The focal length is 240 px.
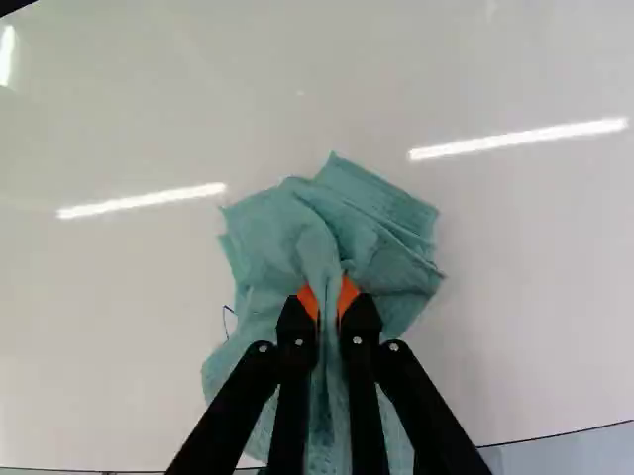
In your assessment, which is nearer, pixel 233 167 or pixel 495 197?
pixel 495 197

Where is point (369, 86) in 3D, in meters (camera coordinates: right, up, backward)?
(0.044, 0.160, -0.233)

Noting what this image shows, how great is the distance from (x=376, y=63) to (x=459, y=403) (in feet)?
1.071

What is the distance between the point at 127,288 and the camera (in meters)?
0.238

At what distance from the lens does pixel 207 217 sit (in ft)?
0.779

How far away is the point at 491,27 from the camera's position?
0.739 ft

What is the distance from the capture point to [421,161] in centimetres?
22.3

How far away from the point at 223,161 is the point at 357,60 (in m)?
0.170

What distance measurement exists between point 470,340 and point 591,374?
106 millimetres

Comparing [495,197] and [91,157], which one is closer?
[495,197]

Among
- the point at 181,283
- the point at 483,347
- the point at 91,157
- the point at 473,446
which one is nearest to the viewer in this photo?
the point at 473,446

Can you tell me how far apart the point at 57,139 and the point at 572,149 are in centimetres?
54.5

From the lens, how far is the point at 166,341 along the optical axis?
8.83 inches

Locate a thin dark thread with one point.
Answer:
[226,308]

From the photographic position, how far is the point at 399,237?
193 mm

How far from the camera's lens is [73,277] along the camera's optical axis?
250 mm

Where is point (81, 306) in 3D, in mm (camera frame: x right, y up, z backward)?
(-260, -63, -246)

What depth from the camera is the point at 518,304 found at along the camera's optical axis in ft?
0.666
